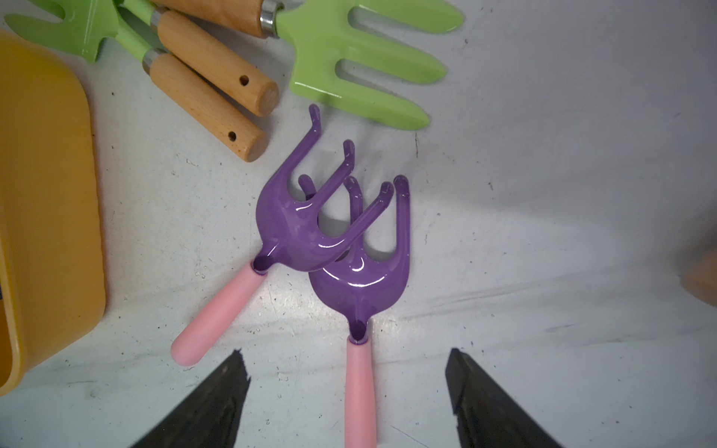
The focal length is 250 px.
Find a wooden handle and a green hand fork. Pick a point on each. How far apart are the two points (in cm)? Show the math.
Wooden handle: pixel (180, 83), depth ≈ 15.8 cm
Green hand fork: pixel (319, 33), depth ≈ 14.8 cm
Gap across the image ≈ 9.2 cm
Depth gap = 15.8 − 14.8 = 1.0 cm
Distance = √(gap across the image² + depth gap²) = √(9.2² + 1.0²) = 9.3 cm
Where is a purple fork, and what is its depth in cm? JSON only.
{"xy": [297, 246], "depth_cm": 17.0}
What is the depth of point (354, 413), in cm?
18.2
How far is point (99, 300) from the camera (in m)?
0.217
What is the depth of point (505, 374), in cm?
17.6
